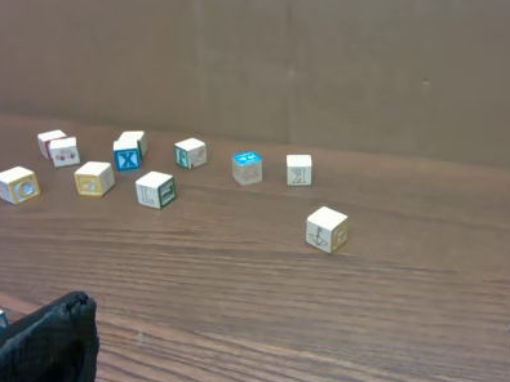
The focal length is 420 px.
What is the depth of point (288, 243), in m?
0.422
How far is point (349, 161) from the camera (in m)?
0.601
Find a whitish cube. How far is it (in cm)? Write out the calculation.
Position in the image: (17, 186)
Edges: (11, 170), (22, 200)
Size in the image = √((22 - 11)² + (200 - 170)²) = 32 px
True size ≈ 3.7 cm
Distance = focal length · true size / size in the image = 420 · 3.7 / 32 = 48.6 cm
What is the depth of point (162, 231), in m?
0.435
